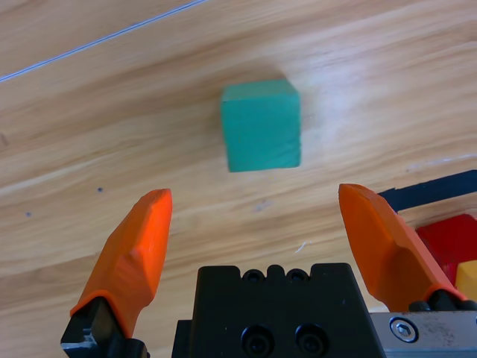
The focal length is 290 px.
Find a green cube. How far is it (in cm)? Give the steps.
Pixel: (261, 125)
Edges: (222, 128), (301, 121)
Span in the image = √((301 − 222)² + (128 − 121)²) = 79 px
Actual span ≈ 4.0 cm
Depth = focal length × actual span ÷ span in the image = 290 × 4.0 ÷ 79 = 14.7 cm
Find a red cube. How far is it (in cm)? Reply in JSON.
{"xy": [451, 237], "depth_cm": 21.1}
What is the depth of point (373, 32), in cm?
16.5
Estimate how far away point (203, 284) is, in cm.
7.6
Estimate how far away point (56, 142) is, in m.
0.201
